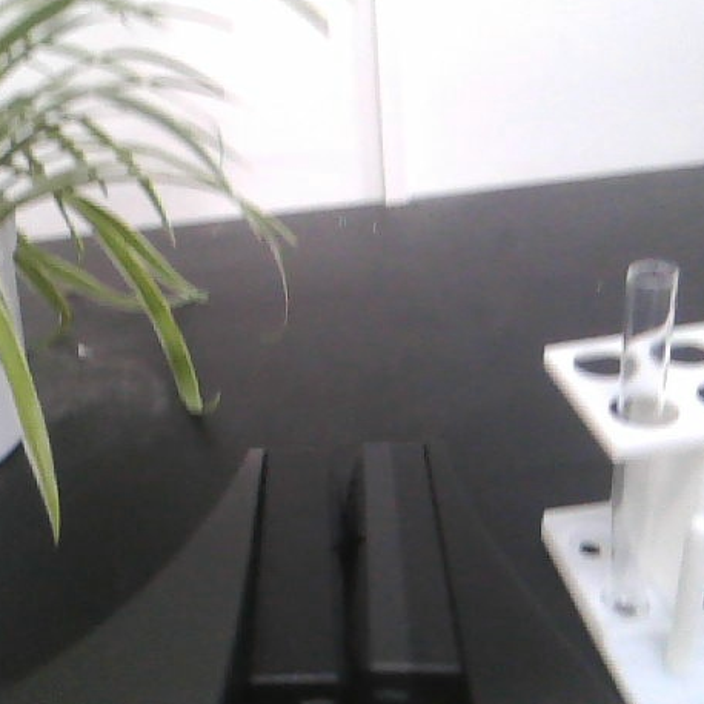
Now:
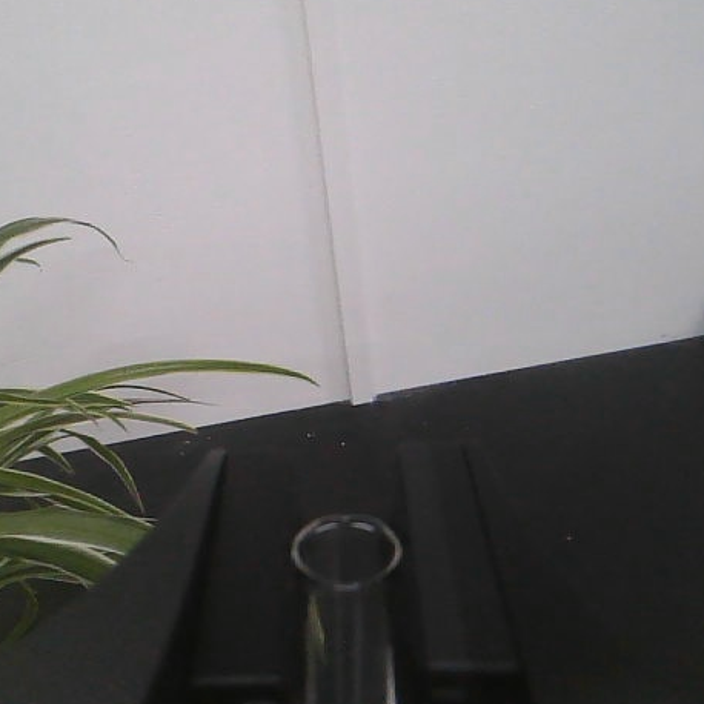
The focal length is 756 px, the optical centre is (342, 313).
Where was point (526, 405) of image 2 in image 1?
[564, 201]
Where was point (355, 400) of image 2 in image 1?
[389, 198]
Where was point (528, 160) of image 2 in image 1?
out of view
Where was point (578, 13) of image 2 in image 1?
out of view
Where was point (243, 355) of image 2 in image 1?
[279, 142]
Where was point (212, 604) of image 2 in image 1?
on the gripper
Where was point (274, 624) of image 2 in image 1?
on the gripper
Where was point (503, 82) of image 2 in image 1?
out of view
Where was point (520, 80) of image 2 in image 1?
out of view
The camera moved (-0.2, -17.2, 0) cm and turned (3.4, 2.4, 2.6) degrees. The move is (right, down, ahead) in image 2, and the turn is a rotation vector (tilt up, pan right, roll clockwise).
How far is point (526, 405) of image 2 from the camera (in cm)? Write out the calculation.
In image 1: (564, 201)
Lens distortion: small
With the camera's turn undone = (564, 201) rotated by (-3.4, -2.4, -2.6) degrees = (524, 238)
Parallax in y = 238 - 405 = -167 px
Pixels from centre = 238 - 313 = -75 px
Depth = (focal length * move down - pixels from centre * move ahead) / parallax = (756 * (-17.2) - (-75) * 0) / (-167) = (-13003.2 - 0) / (-167) = -13003.2 / (-167) = 77.9 cm
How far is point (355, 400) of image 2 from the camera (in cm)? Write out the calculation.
In image 1: (389, 198)
Lens distortion: small
With the camera's turn undone = (389, 198) rotated by (-3.4, -2.4, -2.6) degrees = (353, 242)
Parallax in y = 242 - 400 = -158 px
Pixels from centre = 242 - 313 = -71 px
Depth = (focal length * move down - pixels from centre * move ahead) / parallax = (756 * (-17.2) - (-71) * 0) / (-158) = (-13003.2 - 0) / (-158) = -13003.2 / (-158) = 82.3 cm
